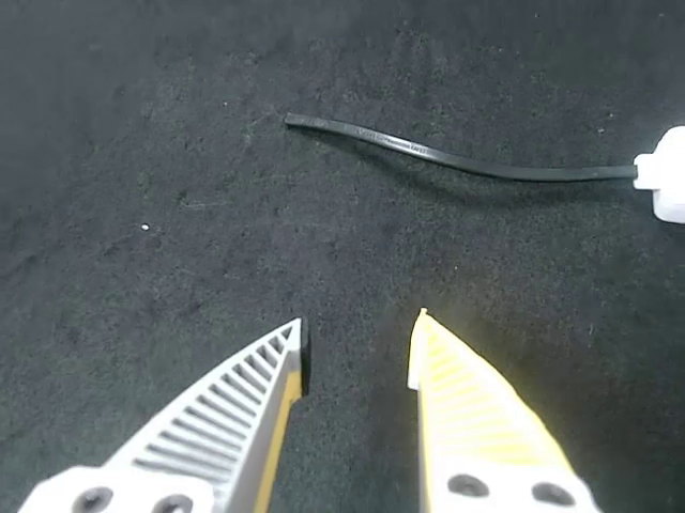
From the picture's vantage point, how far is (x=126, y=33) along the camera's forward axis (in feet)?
0.718

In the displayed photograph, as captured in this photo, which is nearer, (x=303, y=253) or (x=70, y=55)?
(x=303, y=253)

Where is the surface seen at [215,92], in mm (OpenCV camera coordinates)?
(-48, -66, 204)

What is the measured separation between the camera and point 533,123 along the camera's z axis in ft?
0.603

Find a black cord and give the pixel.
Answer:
(450, 161)

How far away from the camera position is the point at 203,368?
0.562 ft

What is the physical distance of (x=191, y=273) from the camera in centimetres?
18.2

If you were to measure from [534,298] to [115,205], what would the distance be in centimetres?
16.1

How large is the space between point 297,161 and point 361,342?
0.243 feet

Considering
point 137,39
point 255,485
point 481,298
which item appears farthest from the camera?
point 137,39

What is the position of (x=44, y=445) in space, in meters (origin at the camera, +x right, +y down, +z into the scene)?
(-0.100, 0.068, 0.171)

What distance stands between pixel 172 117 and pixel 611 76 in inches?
6.84

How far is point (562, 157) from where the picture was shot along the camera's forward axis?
0.586 ft

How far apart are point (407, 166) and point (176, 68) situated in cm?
10.9

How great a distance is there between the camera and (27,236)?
7.67 inches

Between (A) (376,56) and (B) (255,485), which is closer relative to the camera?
(B) (255,485)

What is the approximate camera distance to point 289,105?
0.651 feet

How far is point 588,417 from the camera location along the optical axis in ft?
0.499
